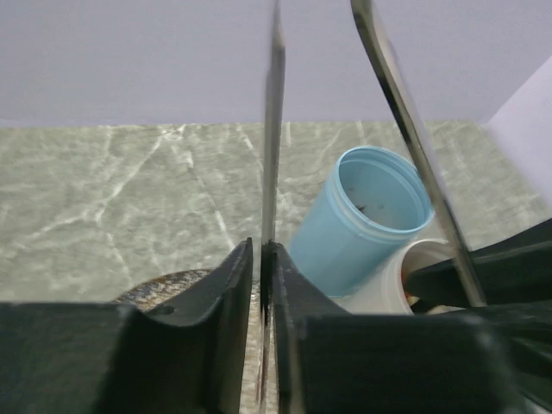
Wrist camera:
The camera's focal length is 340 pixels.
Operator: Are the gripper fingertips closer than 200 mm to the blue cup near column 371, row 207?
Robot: no
